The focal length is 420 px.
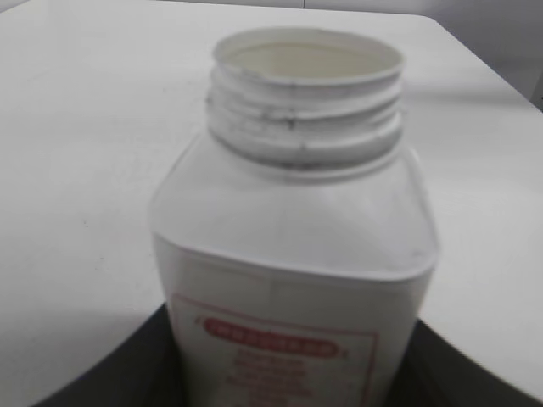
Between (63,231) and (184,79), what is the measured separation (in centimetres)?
18.5

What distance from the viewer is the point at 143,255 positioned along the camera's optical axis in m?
0.18

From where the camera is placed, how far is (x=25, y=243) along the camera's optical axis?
0.603ft

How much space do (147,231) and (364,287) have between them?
117 millimetres

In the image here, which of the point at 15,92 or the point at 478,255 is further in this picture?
the point at 15,92

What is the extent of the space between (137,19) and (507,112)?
1.252ft

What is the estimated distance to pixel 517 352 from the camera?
0.15 m

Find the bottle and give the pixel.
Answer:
(298, 220)

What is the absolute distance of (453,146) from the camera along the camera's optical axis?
0.899 ft

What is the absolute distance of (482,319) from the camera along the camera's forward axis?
16.4 cm

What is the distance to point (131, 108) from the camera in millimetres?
292

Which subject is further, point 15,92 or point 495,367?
point 15,92

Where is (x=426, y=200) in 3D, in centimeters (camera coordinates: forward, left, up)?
(22.4, -8.3, -0.6)

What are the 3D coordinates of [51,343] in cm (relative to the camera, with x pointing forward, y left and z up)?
(14.6, 7.6, -5.3)

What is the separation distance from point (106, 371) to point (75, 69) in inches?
12.75

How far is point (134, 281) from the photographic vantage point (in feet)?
0.56

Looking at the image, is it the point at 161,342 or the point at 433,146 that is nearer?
the point at 161,342

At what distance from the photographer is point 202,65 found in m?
0.37
